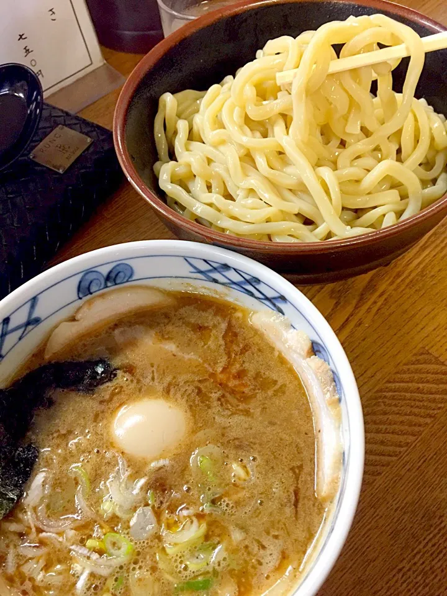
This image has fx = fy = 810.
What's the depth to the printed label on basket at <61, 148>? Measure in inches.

Roughly 21.2 inches.

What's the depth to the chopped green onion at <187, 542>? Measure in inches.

Roughly 14.8 inches.

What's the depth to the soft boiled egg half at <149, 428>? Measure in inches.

Roughly 15.9 inches.

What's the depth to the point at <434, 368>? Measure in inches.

Roughly 17.6 inches.

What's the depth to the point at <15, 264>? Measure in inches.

Roughly 19.3 inches.

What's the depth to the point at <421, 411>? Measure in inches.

Roughly 17.0 inches.

